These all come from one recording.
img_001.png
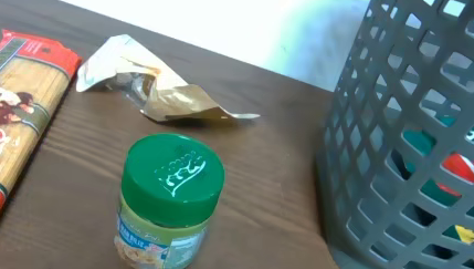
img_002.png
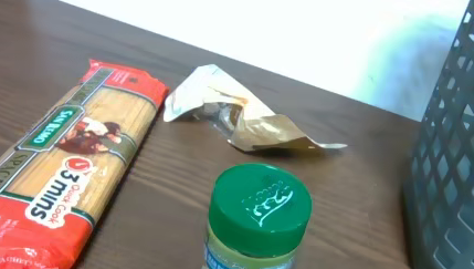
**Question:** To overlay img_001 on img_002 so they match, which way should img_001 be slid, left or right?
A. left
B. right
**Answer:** B

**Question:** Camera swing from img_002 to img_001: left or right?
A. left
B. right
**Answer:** B

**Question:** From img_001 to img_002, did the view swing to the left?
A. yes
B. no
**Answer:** A

